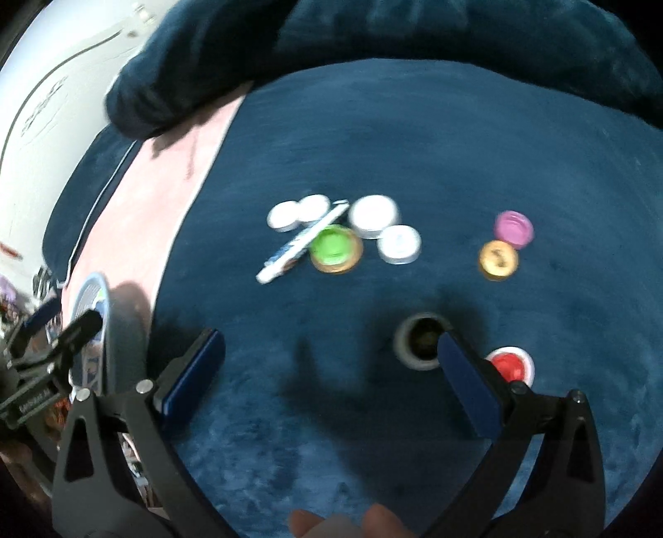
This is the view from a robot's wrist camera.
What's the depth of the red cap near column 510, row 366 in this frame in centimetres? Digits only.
12.9
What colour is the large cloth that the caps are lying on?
Dark blue
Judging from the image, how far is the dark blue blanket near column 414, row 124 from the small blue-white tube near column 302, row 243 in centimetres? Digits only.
18.4
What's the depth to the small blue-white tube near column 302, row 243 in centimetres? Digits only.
22.2
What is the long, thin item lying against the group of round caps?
A small tube
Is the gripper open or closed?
Open
